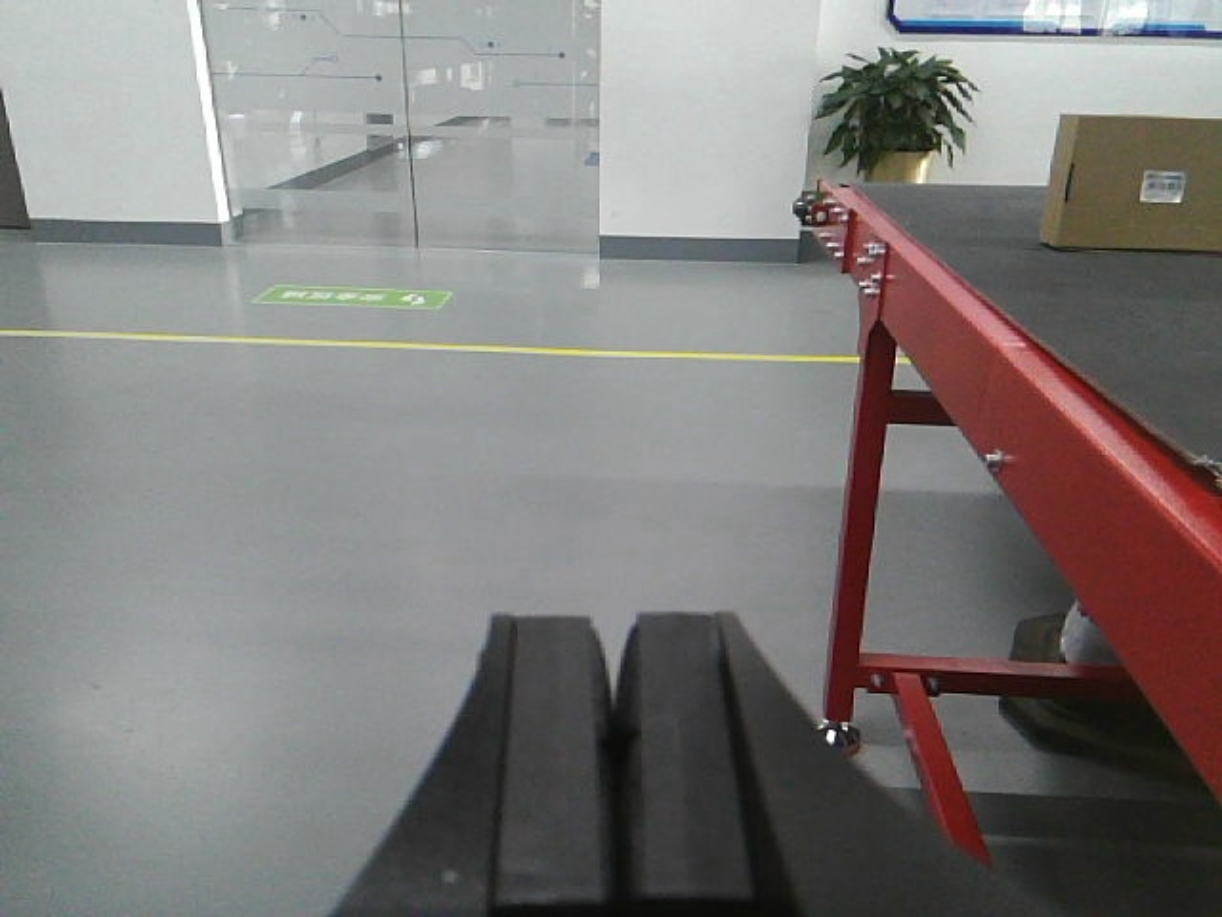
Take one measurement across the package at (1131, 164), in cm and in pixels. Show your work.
Actual size ≈ 16.0 cm
Edge pixels: (1130, 249), (1133, 117)
Size in pixels = √((1133 - 1130)² + (249 - 117)²) = 132 px
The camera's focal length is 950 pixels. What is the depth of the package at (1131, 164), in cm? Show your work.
Distance from the camera = focal length · actual size / size in pixels = 950 · 16.0 / 132 = 115.2 cm
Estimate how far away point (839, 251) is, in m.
1.481
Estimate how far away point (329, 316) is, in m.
3.458
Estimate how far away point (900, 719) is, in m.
1.362
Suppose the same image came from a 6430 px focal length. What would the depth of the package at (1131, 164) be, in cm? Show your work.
Distance from the camera = focal length · actual size / size in pixels = 6430 · 16.0 / 132 = 779.4 cm
